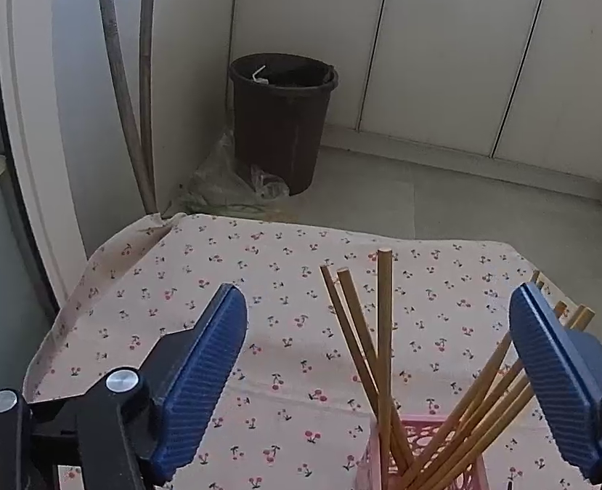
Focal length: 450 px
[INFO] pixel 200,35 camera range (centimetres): 95.0
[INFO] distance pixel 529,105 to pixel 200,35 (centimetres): 89.0
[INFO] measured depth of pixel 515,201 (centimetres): 119.7
